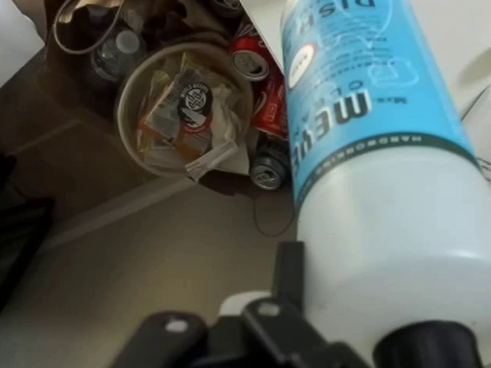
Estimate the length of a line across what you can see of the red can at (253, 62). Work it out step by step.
Physical size ~ 7.3 cm
Endpoints: (235, 33), (264, 79)
Size in the image = sqrt((264 - 235)**2 + (79 - 33)**2) = 54 px
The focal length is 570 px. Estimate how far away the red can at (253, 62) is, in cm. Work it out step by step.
Distance = focal length * physical size / size in the image = 570 * 7.3 / 54 = 77.1 cm
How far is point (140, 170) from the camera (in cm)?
136.2
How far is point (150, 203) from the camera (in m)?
1.360
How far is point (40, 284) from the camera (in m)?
1.311
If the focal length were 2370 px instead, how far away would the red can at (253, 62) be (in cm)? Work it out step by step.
Distance = focal length * physical size / size in the image = 2370 * 7.3 / 54 = 320.4 cm
